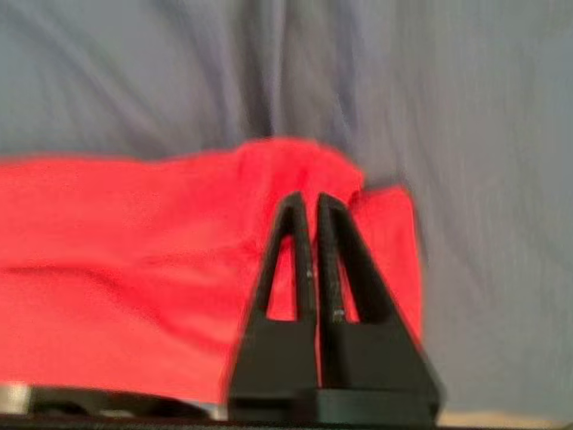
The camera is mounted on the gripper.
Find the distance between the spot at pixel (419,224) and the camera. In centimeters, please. 22.6 cm
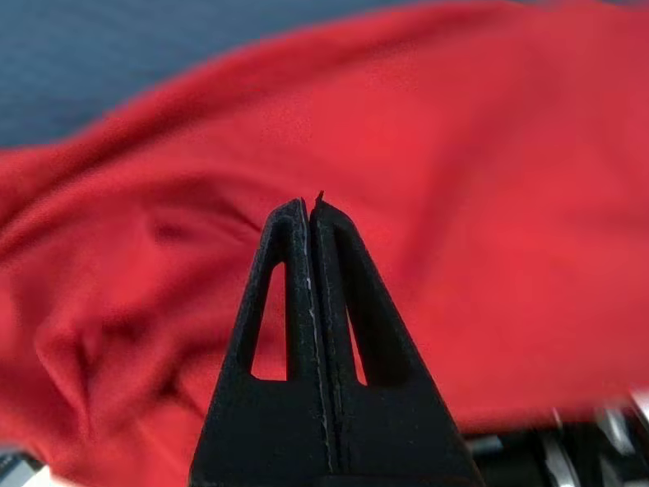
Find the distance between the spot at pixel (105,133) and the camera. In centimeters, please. 18.3 cm
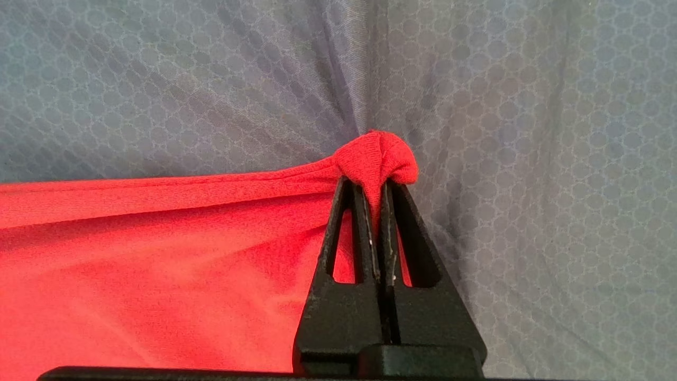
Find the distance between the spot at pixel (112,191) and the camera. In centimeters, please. 13.2 cm
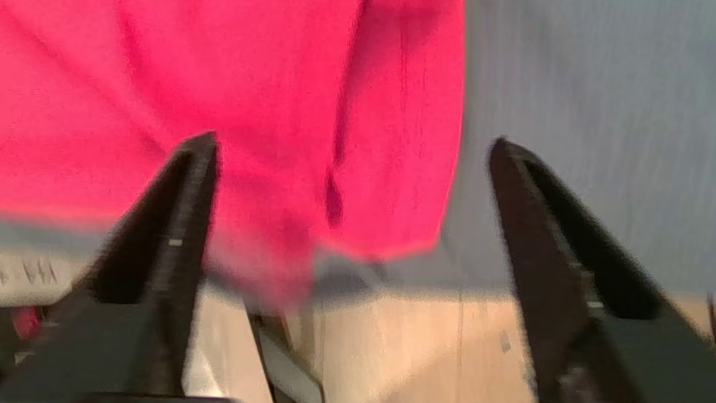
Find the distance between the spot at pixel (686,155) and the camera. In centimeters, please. 20.8 cm
